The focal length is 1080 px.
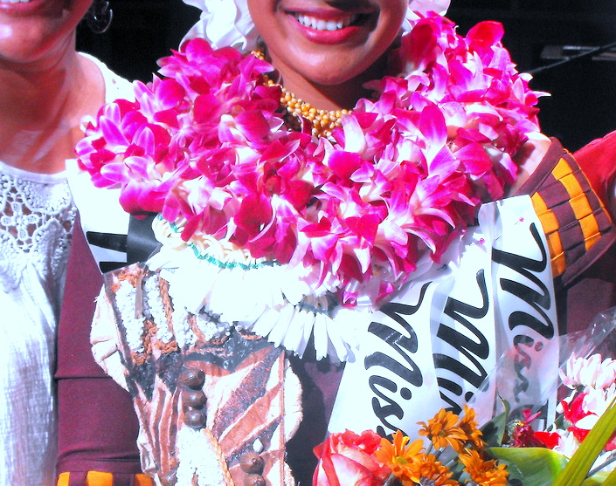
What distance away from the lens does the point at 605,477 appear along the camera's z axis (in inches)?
37.3

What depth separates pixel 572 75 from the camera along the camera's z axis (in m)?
1.37

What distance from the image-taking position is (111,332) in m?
1.15

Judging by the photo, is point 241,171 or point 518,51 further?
point 518,51

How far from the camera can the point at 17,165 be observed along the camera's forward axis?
1.29 meters

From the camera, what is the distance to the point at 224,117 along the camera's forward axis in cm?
112

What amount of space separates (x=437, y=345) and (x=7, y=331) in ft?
1.61

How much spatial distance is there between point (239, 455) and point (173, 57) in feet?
1.40

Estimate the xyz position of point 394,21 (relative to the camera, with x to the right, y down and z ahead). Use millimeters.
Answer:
(90, -229, 1122)

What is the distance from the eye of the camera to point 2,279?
1.25 m

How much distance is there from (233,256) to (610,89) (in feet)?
1.84

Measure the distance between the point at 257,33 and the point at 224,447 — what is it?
45cm

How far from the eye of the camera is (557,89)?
4.49ft

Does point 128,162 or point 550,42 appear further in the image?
point 550,42

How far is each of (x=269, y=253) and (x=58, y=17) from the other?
398 mm

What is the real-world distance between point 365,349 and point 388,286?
69 millimetres

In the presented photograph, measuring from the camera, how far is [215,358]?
112cm

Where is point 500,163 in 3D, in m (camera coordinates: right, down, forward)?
(0.20, -0.08, 1.13)

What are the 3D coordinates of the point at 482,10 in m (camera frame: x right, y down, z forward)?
(0.23, -0.30, 1.40)

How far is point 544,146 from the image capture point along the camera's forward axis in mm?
1177

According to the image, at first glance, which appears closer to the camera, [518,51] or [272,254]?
[272,254]
